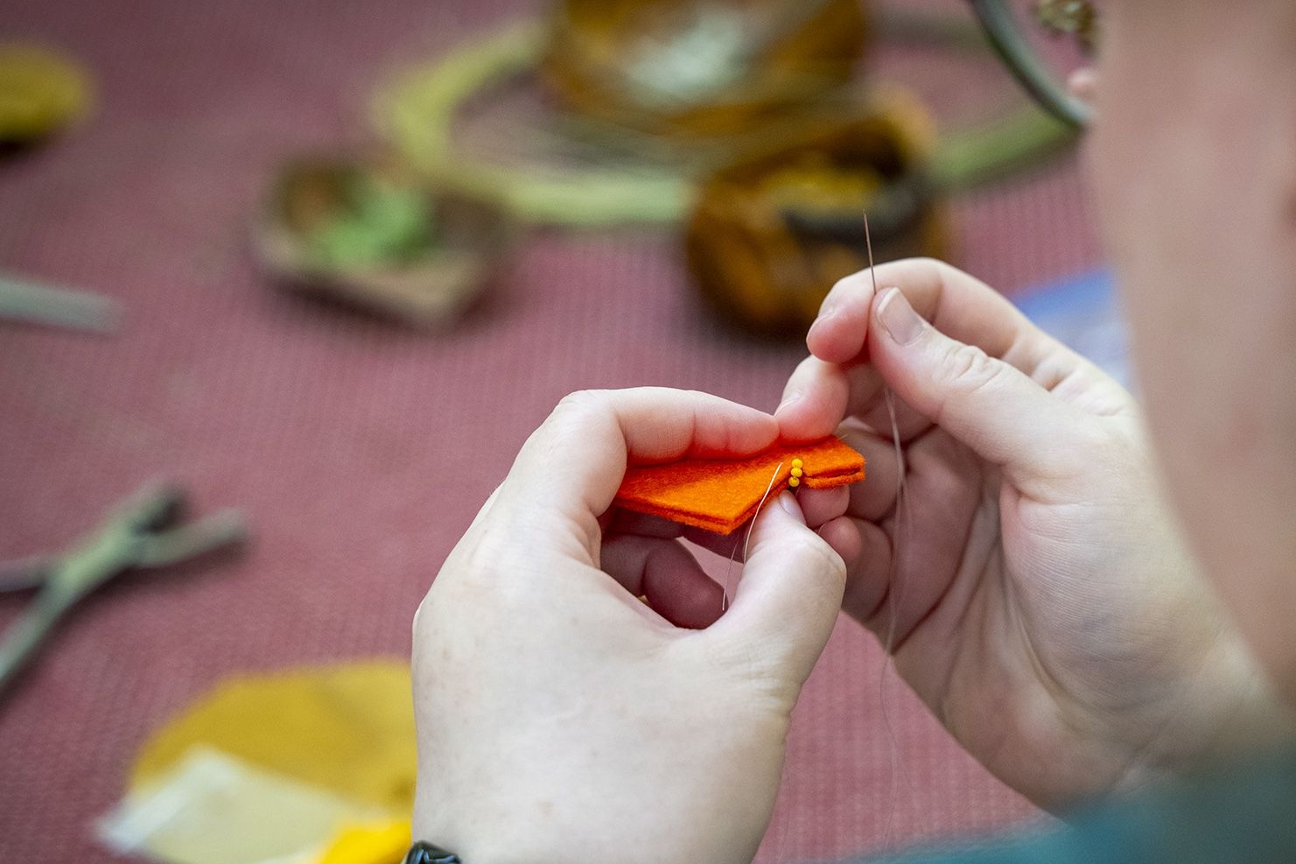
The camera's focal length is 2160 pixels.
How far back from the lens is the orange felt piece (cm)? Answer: roughly 53.9 cm
